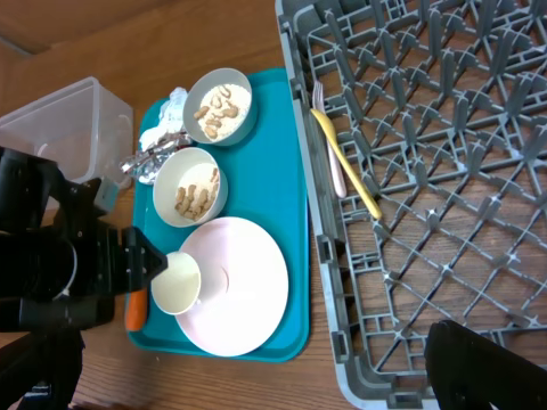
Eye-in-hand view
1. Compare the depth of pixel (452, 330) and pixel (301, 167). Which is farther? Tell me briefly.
Pixel (301, 167) is the farther one.
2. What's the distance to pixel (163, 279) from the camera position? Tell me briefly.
Roughly 0.468 m from the viewpoint.
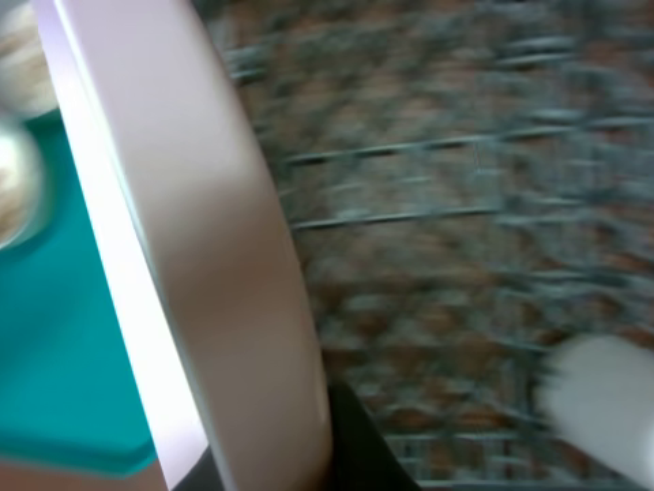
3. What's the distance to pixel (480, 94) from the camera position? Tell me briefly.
Roughly 0.331 m from the viewpoint.
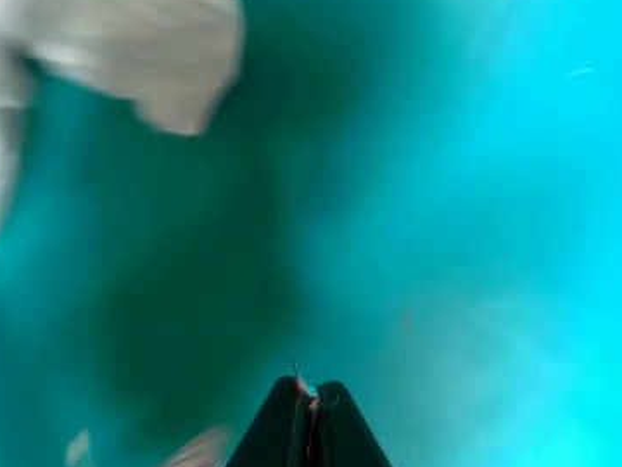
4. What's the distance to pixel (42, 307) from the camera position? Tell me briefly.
Roughly 0.137 m from the viewpoint.
